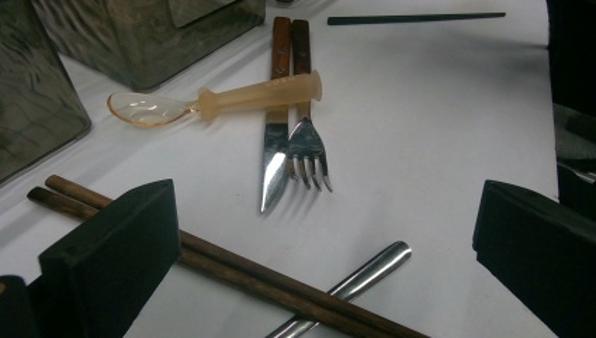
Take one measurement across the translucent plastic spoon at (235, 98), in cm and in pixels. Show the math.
Actual size: about 12.6 cm
Edges: (112, 112), (320, 89)
Apparent size = sqrt((320 - 112)^2 + (112 - 89)^2) = 209 px
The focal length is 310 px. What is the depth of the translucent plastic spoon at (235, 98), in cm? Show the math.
Distance = focal length * actual size / apparent size = 310 * 12.6 / 209 = 18.7 cm
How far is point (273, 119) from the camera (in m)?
0.20
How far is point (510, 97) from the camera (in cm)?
25.6
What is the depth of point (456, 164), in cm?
19.6
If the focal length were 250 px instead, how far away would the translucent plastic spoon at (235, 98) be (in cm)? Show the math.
Distance = focal length * actual size / apparent size = 250 * 12.6 / 209 = 15.1 cm
